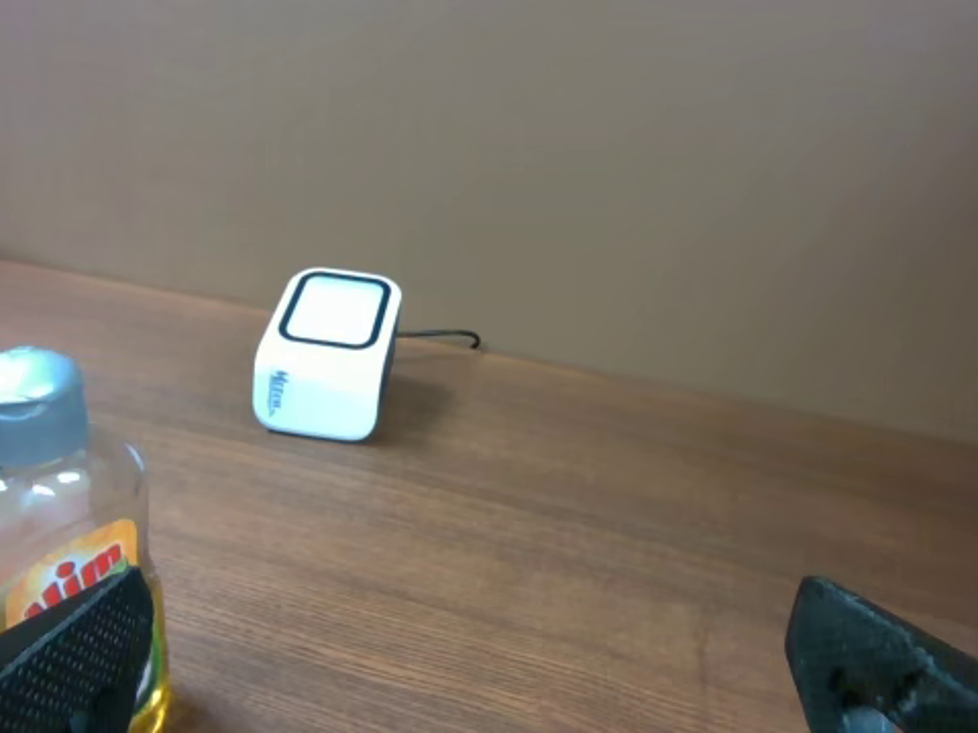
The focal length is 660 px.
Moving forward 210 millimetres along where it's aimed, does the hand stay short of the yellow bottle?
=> No.
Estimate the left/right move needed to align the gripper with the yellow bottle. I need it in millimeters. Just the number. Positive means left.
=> 128
